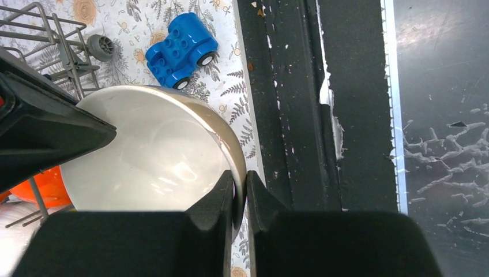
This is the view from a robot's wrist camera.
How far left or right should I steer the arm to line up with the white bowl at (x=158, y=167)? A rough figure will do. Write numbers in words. Left: seven centimetres.
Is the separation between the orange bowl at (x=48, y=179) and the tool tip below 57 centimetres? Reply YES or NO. YES.
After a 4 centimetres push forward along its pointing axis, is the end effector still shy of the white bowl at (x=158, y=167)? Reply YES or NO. NO.
